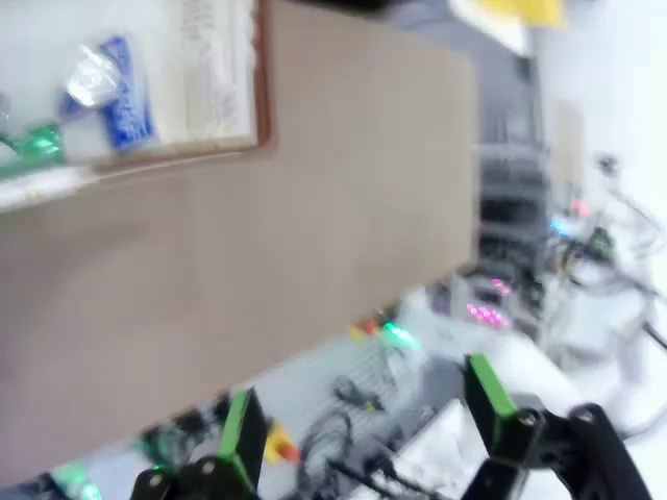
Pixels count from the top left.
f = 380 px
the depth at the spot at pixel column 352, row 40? 0.584 metres
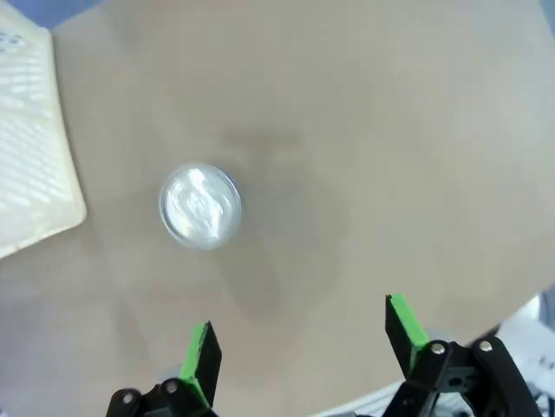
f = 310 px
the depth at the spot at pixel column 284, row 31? 0.320 metres
